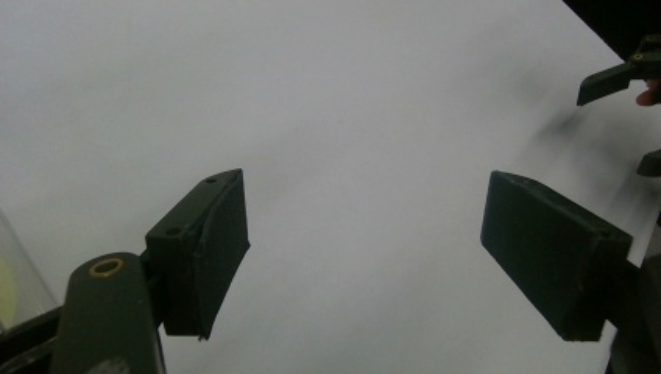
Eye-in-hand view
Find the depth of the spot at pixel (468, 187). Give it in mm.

255 millimetres

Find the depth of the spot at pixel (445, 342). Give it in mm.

201 millimetres

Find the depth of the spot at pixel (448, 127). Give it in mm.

272 millimetres

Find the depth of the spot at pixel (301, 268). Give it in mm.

188 millimetres

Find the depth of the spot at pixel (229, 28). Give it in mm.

235 millimetres

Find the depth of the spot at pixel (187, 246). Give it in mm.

66 millimetres

